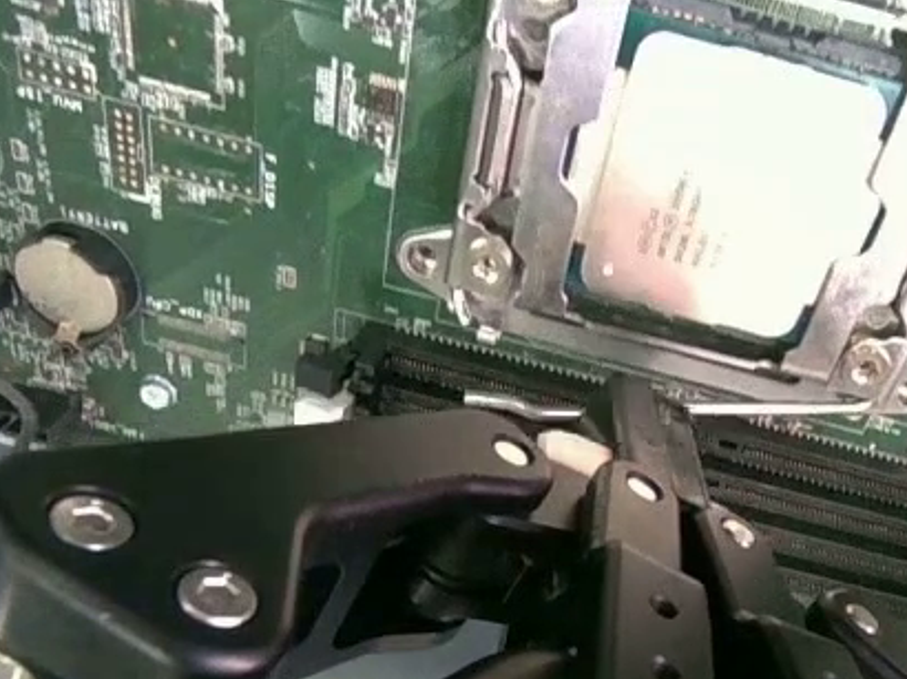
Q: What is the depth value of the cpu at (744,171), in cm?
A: It's roughly 13.6 cm from the lens.
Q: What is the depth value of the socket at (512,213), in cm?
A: It's roughly 14.9 cm from the lens.
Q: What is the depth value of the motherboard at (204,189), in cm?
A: It's roughly 15.7 cm from the lens.
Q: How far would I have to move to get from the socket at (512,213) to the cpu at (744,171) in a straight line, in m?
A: My estimate is 0.039 m.
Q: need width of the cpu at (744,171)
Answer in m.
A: About 0.045 m, judging by the image.
